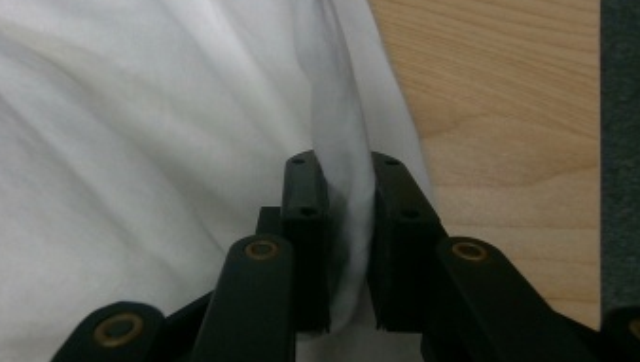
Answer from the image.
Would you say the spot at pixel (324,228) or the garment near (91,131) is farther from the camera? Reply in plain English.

From the camera's viewpoint, the farther of the spot at pixel (324,228) and the garment near (91,131) is the garment near (91,131).

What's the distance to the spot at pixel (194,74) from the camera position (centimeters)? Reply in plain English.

The distance from the camera to the spot at pixel (194,74) is 11.4 cm.

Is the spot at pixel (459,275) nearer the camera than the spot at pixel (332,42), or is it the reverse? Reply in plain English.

Comparing the spot at pixel (459,275) with the spot at pixel (332,42), the nearer to the camera is the spot at pixel (459,275).

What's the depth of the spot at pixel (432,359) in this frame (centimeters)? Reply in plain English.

The z-distance from the camera to the spot at pixel (432,359) is 7.3 cm.

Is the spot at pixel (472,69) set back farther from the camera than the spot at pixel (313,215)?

Yep

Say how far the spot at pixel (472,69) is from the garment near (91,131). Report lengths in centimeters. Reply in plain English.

The spot at pixel (472,69) and the garment near (91,131) are 11.8 cm apart.

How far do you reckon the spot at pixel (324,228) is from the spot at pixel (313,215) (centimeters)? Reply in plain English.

The distance of the spot at pixel (324,228) from the spot at pixel (313,215) is about 0.3 cm.

